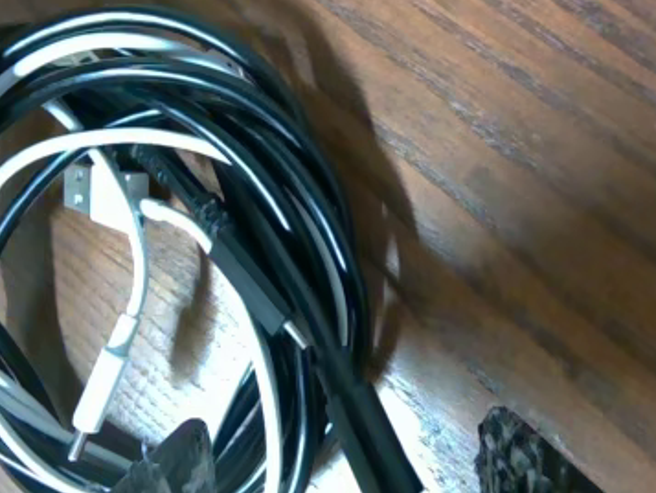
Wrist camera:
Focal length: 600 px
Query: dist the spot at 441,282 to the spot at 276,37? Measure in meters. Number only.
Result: 0.062
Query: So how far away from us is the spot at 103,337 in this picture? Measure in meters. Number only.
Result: 0.150
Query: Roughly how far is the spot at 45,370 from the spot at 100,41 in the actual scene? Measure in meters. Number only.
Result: 0.089
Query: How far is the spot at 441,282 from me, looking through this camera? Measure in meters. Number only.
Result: 0.118
